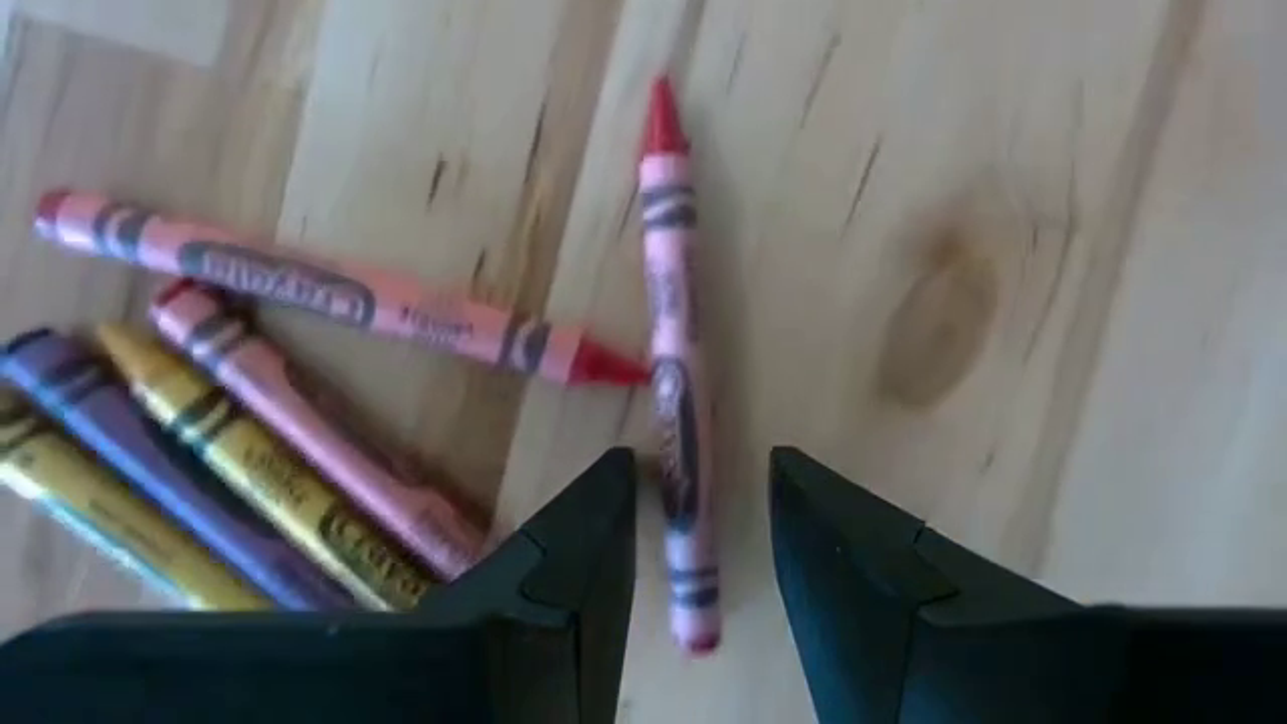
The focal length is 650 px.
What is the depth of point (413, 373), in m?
0.11
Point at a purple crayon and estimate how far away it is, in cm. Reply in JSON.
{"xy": [65, 379], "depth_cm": 9.8}
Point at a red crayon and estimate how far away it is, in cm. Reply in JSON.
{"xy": [377, 300], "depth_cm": 10.1}
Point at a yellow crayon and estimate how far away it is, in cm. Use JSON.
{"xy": [262, 469], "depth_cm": 10.1}
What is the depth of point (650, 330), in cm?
10.8
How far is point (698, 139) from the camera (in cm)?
10.6
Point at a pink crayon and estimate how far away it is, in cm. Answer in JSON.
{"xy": [302, 411], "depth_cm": 10.2}
